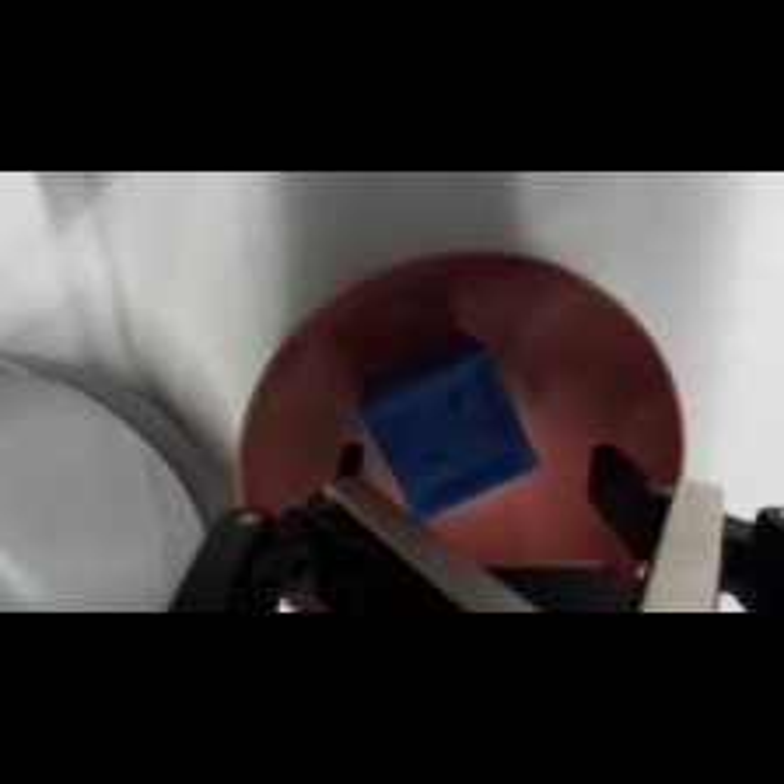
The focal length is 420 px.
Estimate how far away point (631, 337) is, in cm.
15.7
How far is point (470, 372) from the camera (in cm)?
16.7
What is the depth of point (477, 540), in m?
0.23
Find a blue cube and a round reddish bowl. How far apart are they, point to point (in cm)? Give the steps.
Blue cube: pixel (449, 425), depth ≈ 17.2 cm
Round reddish bowl: pixel (586, 341), depth ≈ 17.4 cm
Gap in the image plane ≈ 6.6 cm
Depth gap = 17.4 − 17.2 = 0.2 cm
Distance = √(gap in the image plane² + depth gap²) = √(6.6² + 0.2²) = 6.6 cm
